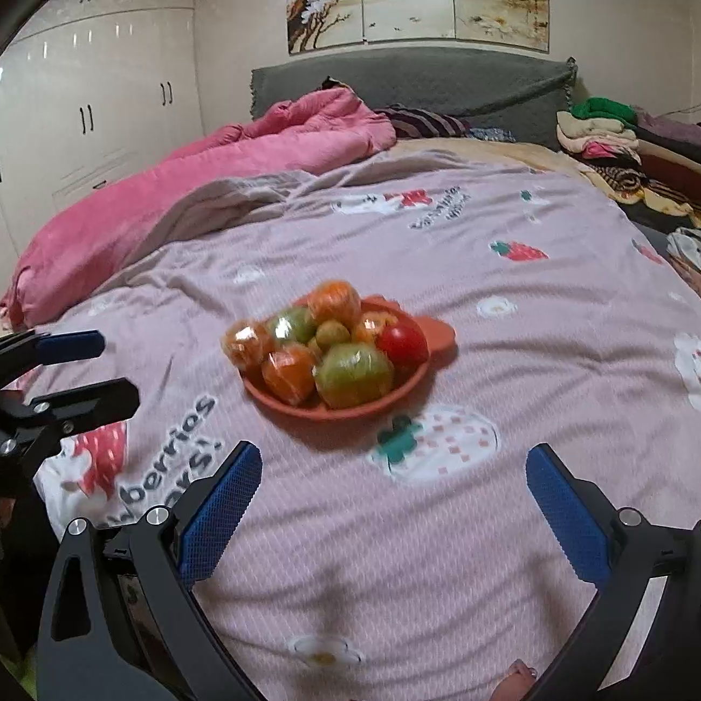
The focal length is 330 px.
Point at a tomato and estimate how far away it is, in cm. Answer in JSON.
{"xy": [401, 342], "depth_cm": 21.3}
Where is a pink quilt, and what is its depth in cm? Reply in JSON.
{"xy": [320, 132], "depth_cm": 75.2}
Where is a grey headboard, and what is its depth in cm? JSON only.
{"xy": [518, 93], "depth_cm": 134.3}
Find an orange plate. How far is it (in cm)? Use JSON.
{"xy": [440, 337], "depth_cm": 24.1}
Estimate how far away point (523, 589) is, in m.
0.128
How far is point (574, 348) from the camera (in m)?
0.245
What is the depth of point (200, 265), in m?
0.356
